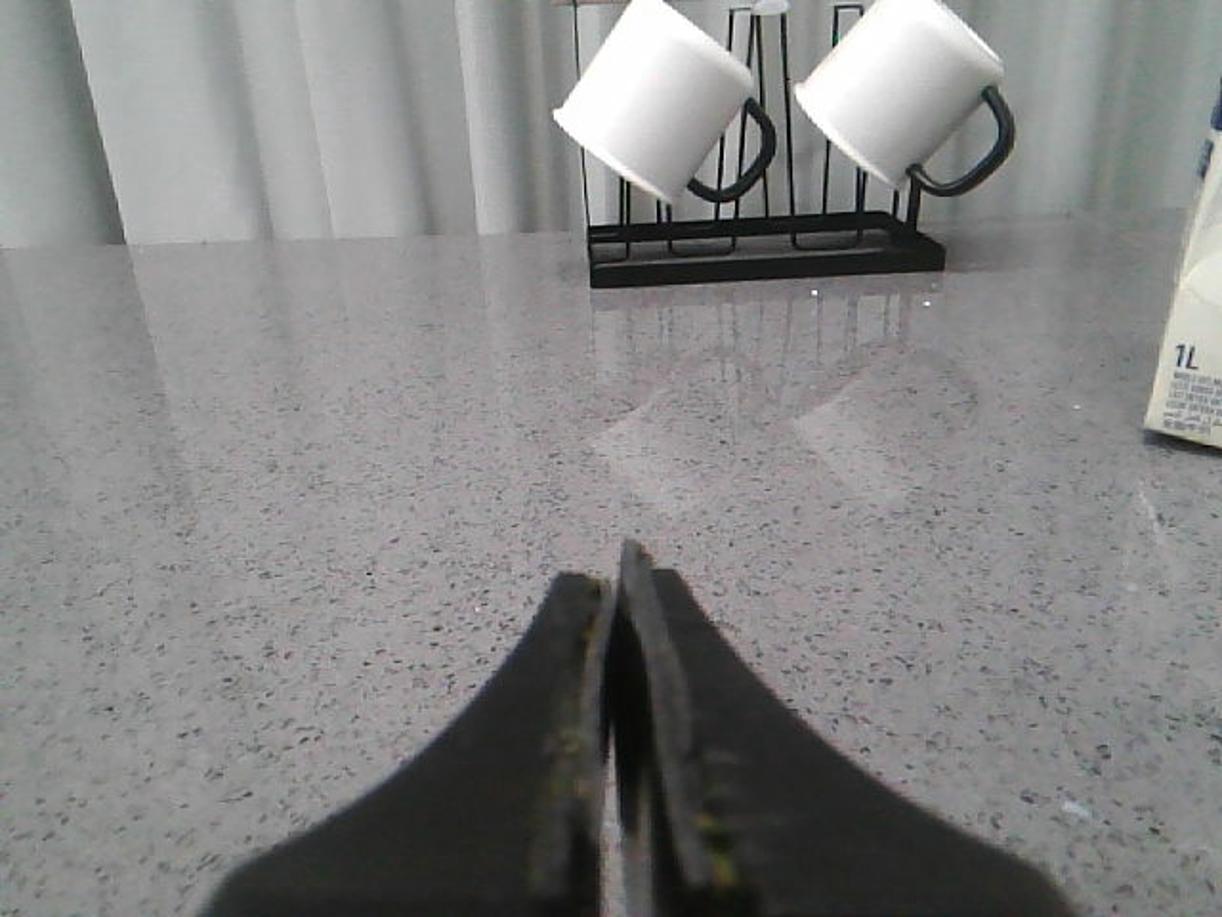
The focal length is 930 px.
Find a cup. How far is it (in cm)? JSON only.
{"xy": [659, 94], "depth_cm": 51.9}
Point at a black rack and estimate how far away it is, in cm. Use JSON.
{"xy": [787, 239], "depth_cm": 68.2}
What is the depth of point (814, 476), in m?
0.34
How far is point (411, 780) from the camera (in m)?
0.07
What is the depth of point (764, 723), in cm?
8.0
